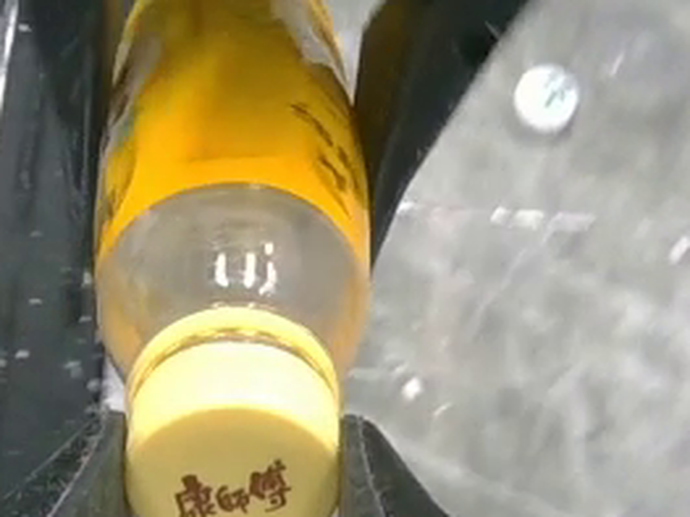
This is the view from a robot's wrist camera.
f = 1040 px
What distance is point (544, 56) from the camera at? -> It's 514mm away.
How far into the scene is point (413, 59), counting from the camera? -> Depth: 208mm.
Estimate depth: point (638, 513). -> The depth is 443mm.
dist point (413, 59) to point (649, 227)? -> Roughly 309mm in a straight line.
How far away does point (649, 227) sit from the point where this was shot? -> Depth: 489mm.
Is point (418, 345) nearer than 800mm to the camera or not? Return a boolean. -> true
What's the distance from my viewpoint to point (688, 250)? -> 487mm, roughly.
